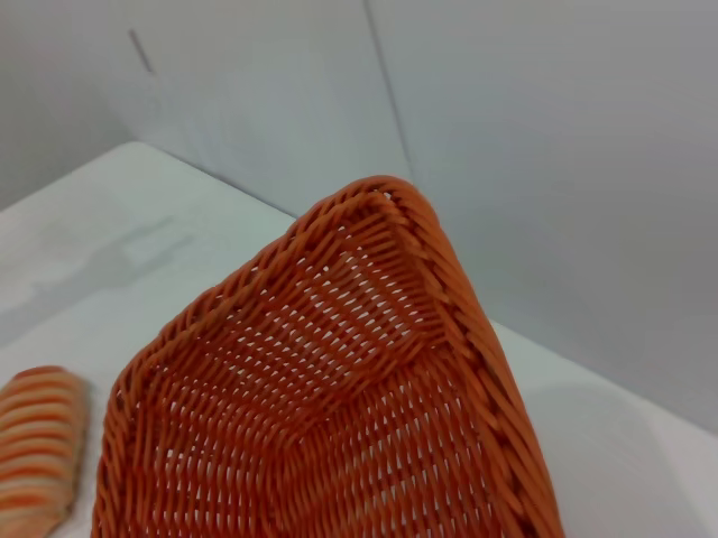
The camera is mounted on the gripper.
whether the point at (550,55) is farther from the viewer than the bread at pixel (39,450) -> no
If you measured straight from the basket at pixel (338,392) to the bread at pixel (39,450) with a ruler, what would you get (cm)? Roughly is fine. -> Close to 19 cm.
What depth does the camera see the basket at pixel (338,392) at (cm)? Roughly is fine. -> That's 41 cm.
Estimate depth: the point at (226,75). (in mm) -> Close to 535 mm.
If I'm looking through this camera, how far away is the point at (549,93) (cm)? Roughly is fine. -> The camera is 29 cm from the point at (549,93).
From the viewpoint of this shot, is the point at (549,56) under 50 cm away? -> yes
